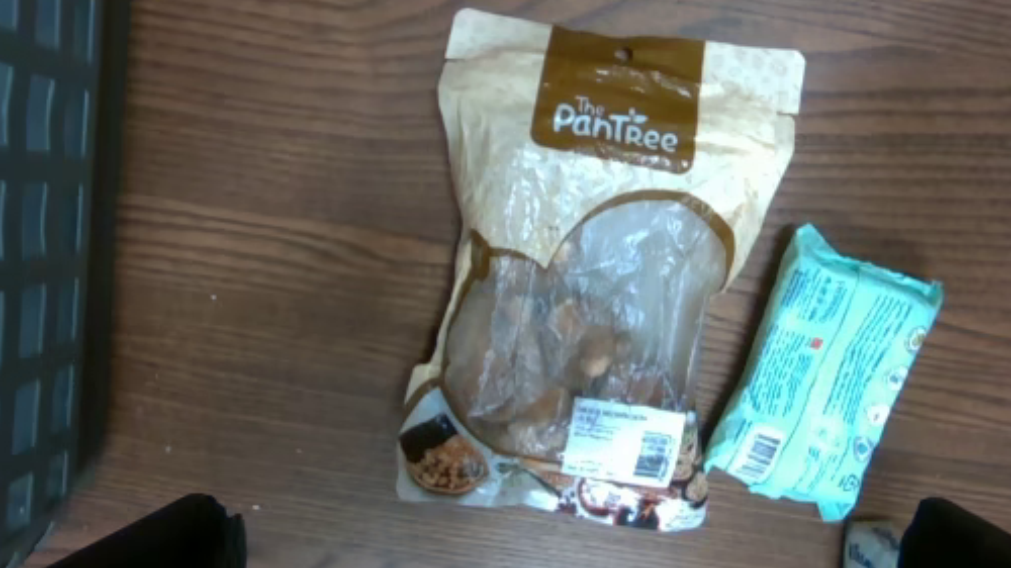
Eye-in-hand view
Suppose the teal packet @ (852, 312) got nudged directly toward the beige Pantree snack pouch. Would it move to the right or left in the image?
Left
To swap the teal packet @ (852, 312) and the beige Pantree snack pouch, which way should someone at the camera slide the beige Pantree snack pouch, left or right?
Right
